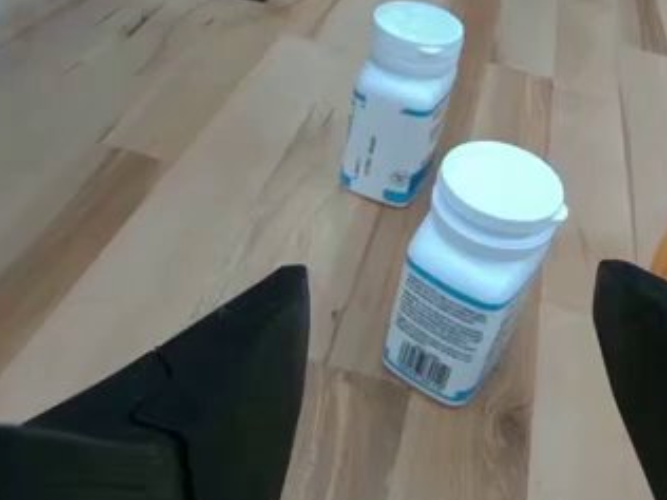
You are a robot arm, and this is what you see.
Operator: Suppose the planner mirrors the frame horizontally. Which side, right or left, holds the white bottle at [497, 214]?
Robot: left
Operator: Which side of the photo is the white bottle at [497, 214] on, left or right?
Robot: right
